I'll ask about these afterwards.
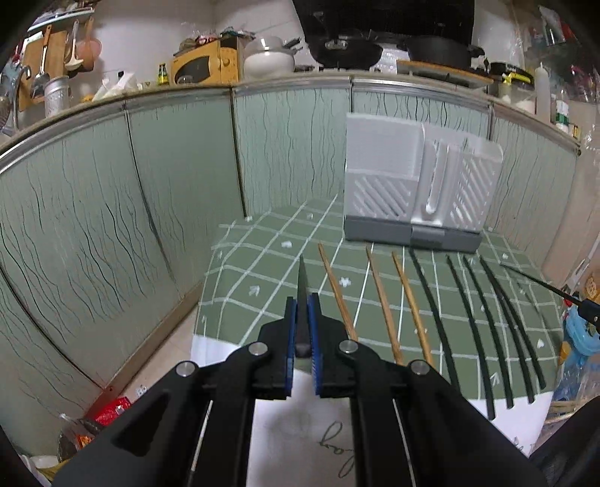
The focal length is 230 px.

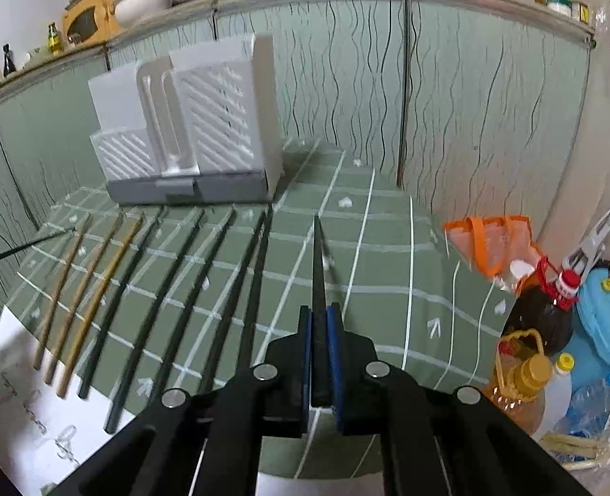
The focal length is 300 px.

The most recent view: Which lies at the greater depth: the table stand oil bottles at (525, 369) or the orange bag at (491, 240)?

orange bag

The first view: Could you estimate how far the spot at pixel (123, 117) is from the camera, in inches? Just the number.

14.9

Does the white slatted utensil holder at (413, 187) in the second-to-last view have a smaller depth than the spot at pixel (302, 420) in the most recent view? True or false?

false

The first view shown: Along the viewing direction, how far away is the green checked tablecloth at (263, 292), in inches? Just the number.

10.5

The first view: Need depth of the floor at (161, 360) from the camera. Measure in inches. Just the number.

24.2

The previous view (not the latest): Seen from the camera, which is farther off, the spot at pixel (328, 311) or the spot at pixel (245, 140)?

spot at pixel (245, 140)

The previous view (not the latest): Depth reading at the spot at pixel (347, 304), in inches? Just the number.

9.8

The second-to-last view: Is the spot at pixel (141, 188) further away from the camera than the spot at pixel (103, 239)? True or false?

true

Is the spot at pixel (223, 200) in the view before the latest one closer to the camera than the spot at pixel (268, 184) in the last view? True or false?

false

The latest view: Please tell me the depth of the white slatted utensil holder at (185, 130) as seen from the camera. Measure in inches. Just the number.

11.2

